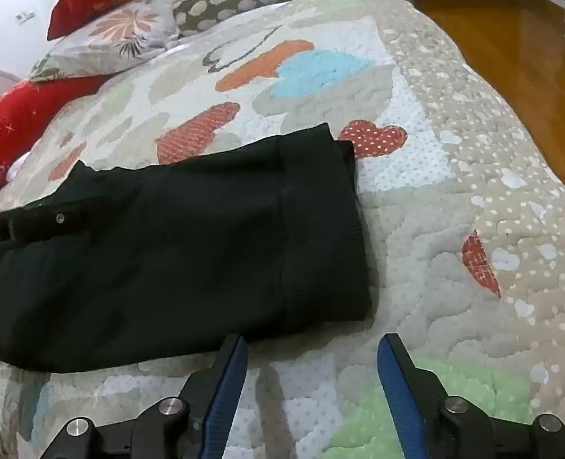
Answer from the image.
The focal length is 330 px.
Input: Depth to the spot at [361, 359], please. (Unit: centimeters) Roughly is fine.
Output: About 13 centimeters.
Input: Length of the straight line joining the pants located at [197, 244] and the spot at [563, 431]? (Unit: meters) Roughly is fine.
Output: About 0.18 meters.
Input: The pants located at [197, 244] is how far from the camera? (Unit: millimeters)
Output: About 176 millimeters.
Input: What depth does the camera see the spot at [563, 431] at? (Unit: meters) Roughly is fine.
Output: About 0.05 meters.
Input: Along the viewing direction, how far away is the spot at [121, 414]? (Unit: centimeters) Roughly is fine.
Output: About 14 centimeters.
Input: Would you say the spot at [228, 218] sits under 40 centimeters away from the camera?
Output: Yep.
